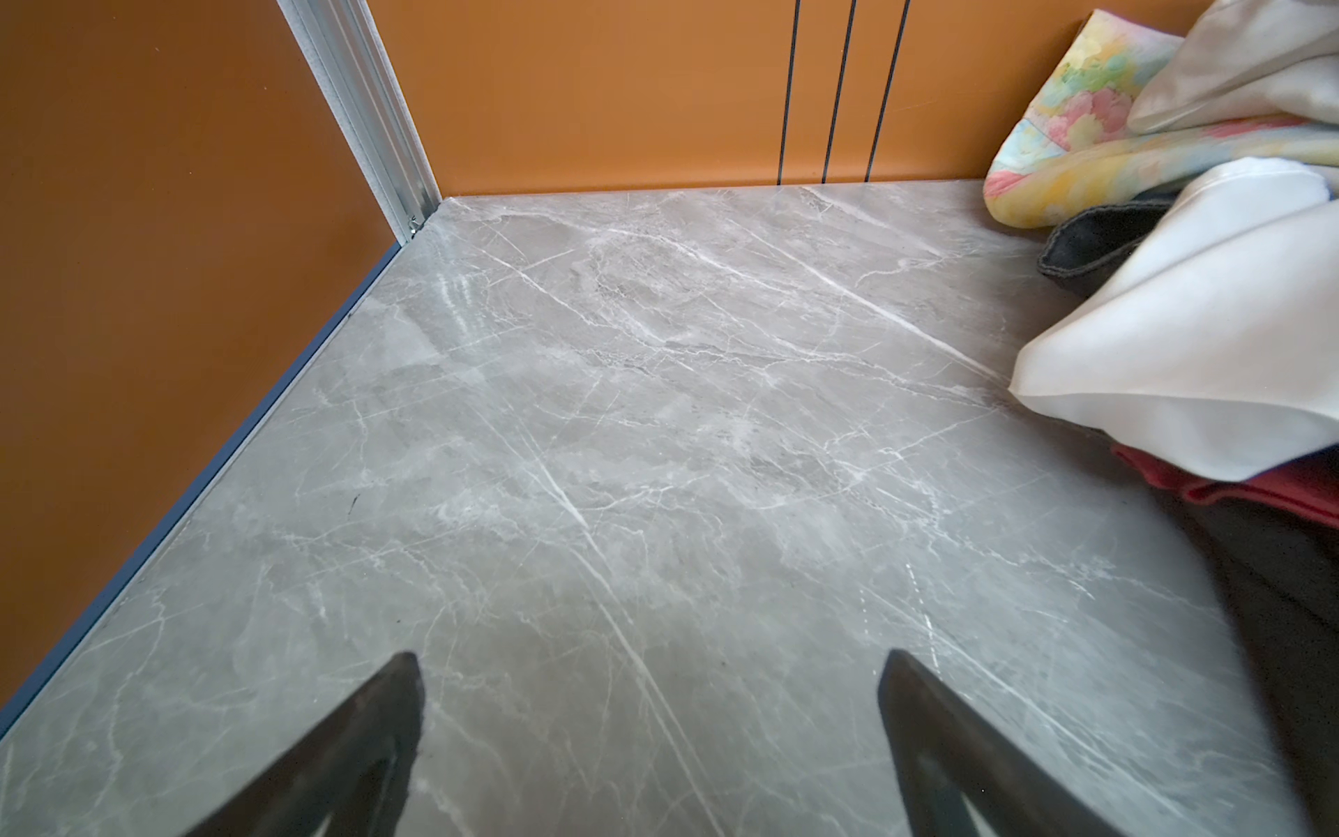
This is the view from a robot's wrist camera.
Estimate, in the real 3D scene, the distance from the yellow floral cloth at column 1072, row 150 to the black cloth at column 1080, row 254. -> 11.6 cm
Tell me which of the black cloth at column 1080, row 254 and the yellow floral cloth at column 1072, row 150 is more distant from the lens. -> the yellow floral cloth
